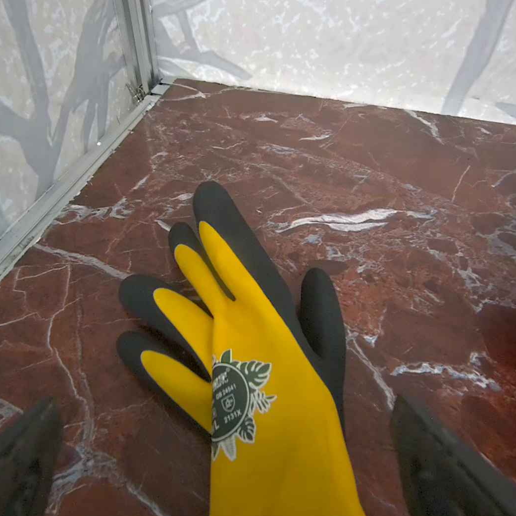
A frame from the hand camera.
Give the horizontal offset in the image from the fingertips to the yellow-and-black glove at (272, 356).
right: 2.1 cm
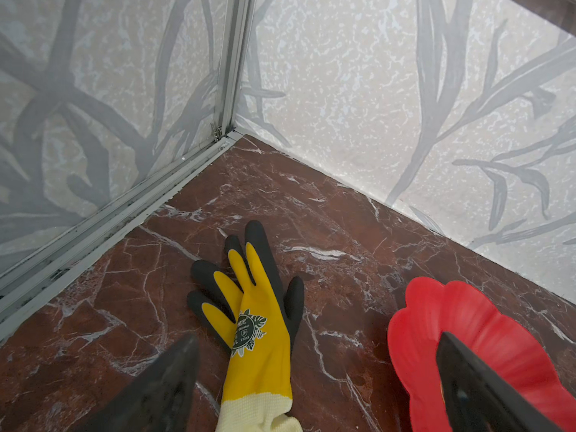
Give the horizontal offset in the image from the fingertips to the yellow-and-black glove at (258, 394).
left: 4.6 cm
